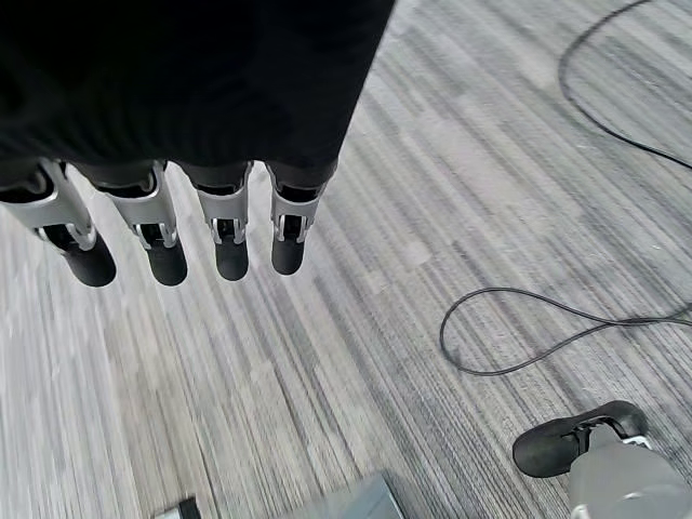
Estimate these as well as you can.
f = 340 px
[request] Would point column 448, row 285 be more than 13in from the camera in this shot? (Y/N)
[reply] Y
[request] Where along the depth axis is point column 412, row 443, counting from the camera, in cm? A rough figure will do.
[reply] 59cm
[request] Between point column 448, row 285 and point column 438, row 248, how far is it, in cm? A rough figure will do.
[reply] 8cm
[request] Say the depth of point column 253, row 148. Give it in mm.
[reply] 69mm
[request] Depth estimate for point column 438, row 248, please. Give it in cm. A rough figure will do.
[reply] 65cm
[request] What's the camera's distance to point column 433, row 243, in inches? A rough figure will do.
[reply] 26in
